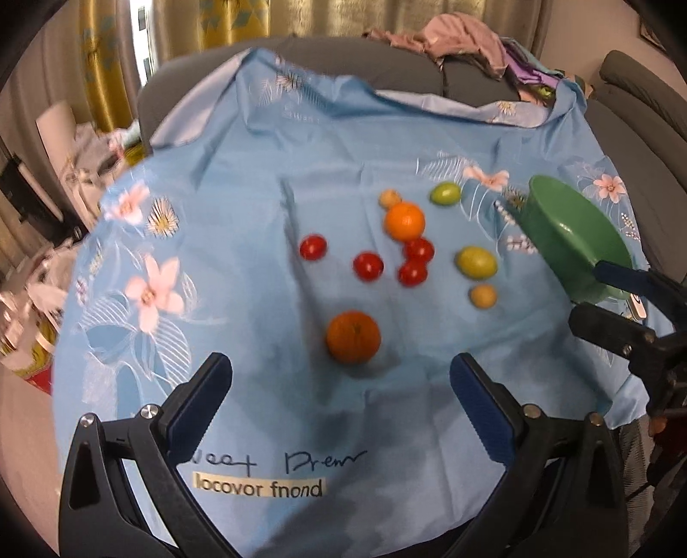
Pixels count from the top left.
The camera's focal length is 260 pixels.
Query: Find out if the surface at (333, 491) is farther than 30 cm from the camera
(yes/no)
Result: No.
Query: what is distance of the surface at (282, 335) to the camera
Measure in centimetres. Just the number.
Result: 21
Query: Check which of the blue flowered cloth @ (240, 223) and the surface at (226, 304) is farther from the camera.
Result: blue flowered cloth @ (240, 223)
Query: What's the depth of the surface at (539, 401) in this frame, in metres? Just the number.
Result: 0.18
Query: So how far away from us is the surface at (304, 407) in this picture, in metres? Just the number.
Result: 0.18
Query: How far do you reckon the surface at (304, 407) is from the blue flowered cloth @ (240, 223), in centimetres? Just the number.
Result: 20
